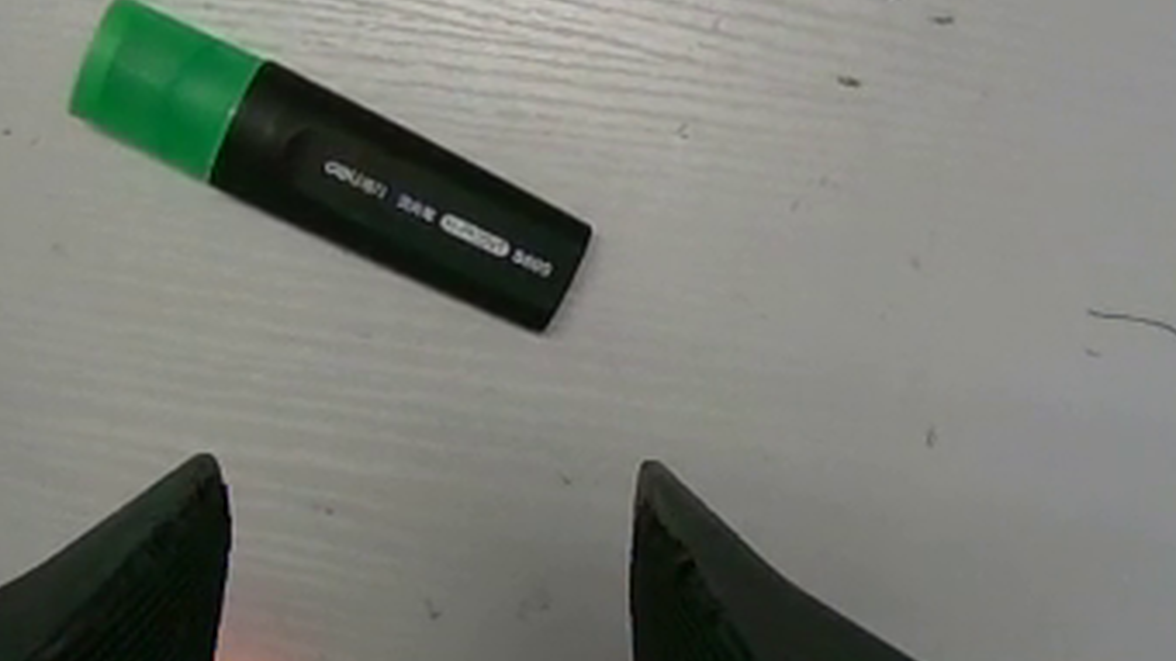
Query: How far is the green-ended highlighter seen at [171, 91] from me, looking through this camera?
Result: 26 centimeters
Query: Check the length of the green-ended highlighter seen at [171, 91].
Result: 10 centimeters
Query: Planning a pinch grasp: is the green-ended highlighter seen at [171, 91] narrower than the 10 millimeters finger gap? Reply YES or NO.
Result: NO
